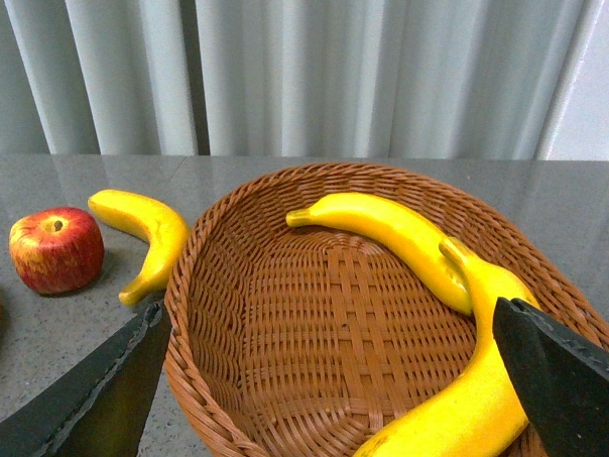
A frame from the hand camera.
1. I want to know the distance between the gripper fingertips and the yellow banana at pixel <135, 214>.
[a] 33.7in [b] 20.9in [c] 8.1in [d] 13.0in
d
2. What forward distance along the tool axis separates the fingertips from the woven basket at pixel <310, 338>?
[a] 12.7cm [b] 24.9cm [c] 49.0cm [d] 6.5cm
a
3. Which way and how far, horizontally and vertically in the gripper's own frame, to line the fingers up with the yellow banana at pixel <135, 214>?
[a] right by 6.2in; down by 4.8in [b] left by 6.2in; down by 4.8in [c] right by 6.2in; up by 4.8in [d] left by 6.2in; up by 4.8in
b
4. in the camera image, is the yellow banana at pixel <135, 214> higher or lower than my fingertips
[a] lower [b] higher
b
